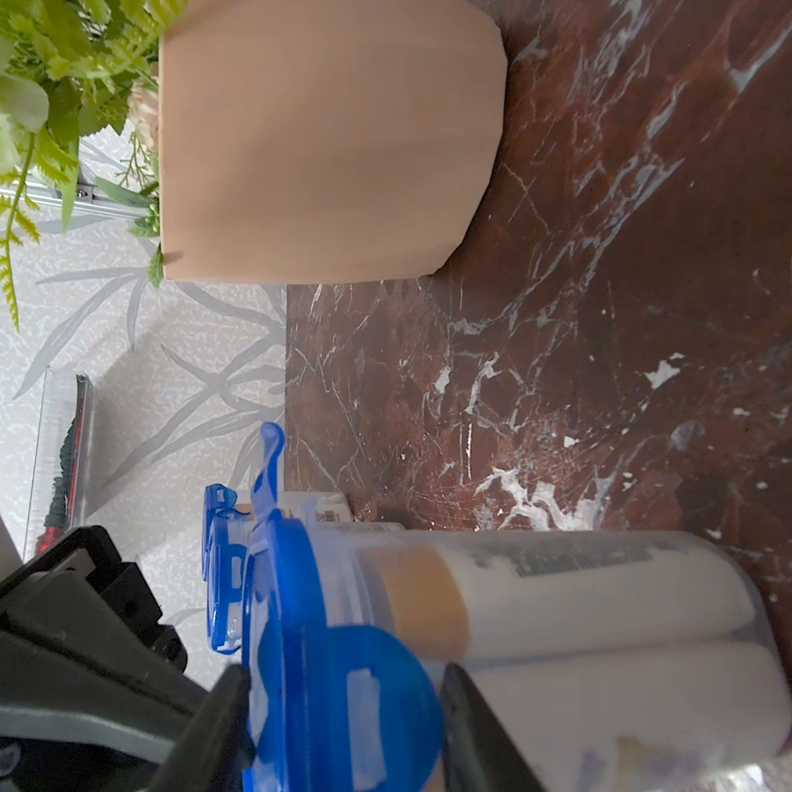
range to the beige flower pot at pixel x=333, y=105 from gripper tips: 0.23 meters
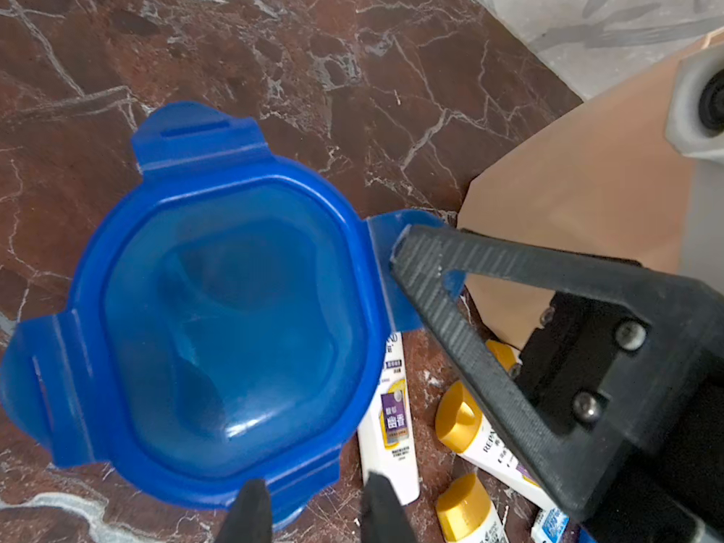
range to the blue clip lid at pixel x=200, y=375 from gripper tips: 0.05 meters
